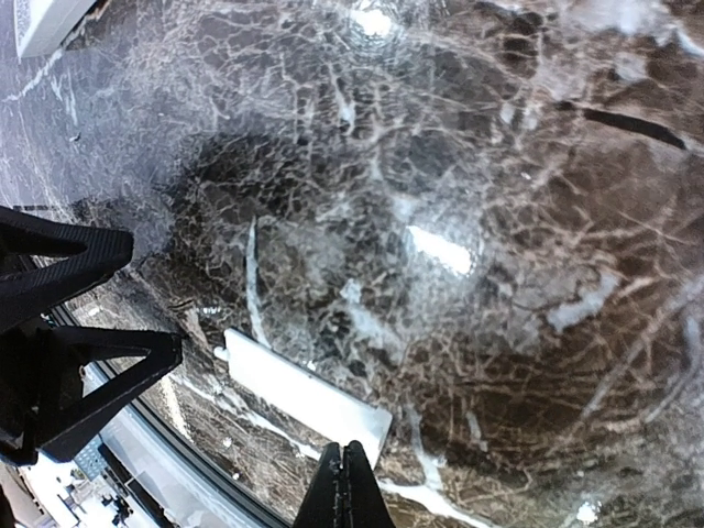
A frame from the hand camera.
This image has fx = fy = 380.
From where the picture was taken, the spot at x=80, y=94 is about 124 mm away.
The camera is separated from the spot at x=209, y=151 by 92 mm.
Looking through the camera, the spot at x=153, y=375 is about 131 mm away.
In the real scene, the spot at x=99, y=259 and the spot at x=80, y=94 are separated by 86 mm, point to point.
Going straight from the spot at x=268, y=139 to the spot at x=299, y=155 covers 9 mm.
The z-distance from the camera to the spot at x=268, y=139 is 80 mm.
The distance from the camera to the spot at x=580, y=509 is 72 mm.
The range from the camera to the spot at x=299, y=155 is 77 mm.
